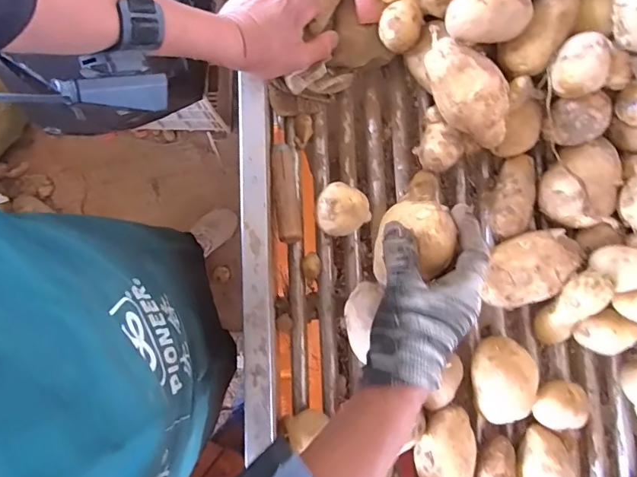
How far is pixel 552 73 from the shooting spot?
0.384 meters

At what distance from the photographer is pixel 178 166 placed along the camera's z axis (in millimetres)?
1360

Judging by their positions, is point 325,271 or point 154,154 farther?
point 154,154

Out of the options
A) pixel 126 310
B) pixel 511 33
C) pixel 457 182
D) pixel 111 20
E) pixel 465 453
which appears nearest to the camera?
pixel 111 20

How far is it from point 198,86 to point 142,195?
536 millimetres

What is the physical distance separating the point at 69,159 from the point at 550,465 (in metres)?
1.397

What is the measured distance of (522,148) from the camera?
1.422 feet

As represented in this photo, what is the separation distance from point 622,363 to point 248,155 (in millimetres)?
438

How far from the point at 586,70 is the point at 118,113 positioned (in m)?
0.814

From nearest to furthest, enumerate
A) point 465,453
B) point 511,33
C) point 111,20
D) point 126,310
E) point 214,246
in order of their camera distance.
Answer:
1. point 111,20
2. point 126,310
3. point 511,33
4. point 465,453
5. point 214,246

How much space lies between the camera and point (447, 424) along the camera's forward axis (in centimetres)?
41.7

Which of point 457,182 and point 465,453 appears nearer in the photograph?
point 465,453

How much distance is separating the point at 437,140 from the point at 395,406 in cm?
25.9

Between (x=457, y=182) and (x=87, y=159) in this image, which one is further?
(x=87, y=159)

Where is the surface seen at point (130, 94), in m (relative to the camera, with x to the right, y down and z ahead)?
(-0.145, -0.111, 0.332)

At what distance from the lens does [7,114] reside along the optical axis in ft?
4.100

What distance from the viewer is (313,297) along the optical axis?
0.470 m

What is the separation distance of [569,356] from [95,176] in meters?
1.317

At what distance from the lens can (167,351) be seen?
0.342 meters

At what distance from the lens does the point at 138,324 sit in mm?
323

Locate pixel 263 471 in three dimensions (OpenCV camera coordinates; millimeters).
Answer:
(-32, 136, 262)

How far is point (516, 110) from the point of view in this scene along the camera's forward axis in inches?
16.03

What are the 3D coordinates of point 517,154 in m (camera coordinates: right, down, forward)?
(0.210, -0.089, 0.443)
